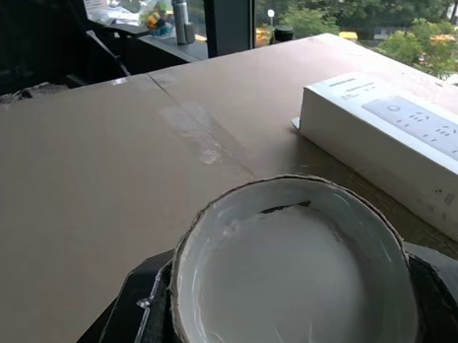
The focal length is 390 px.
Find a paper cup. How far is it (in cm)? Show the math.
Pixel: (295, 319)
Endpoints: (172, 312), (417, 312)
Apparent span = 417 - 172 = 245 px
True span ≈ 4.7 cm
Distance = focal length · true span / apparent span = 390 · 4.7 / 245 = 7.5 cm
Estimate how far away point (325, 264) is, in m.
0.086
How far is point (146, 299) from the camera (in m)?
0.072
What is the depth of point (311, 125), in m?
0.439
